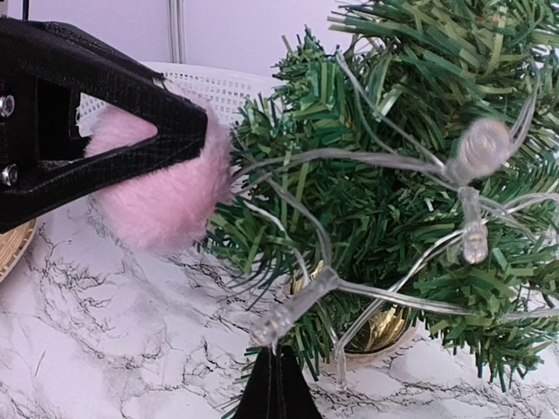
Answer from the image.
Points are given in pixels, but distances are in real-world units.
Point 104,195 lies at a distance from point 251,310 of about 21 centimetres.
distance from point 307,105 to point 421,147 is roughly 4 centimetres
From where the picture was taken, point 421,147 is about 9 centimetres away.
The distance between the lens and point 307,105 is 10 centimetres.
The range from the camera to point 251,310 is 27 centimetres.
Depth-wise, of point 225,399 and point 106,178, the nearer is point 106,178.
Between point 104,195 and point 224,302, the one more in the foreground is point 104,195.
